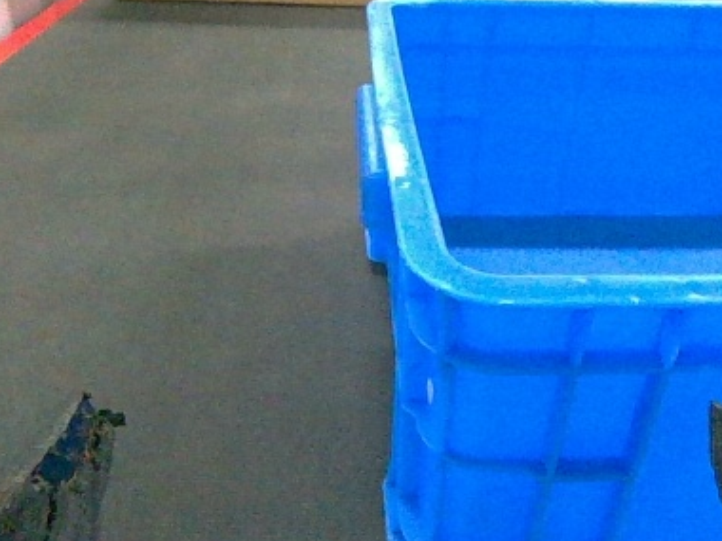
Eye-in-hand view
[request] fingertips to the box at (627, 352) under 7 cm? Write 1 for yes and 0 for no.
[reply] 0
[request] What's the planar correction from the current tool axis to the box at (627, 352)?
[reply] right: 7.2 cm / down: 7.3 cm
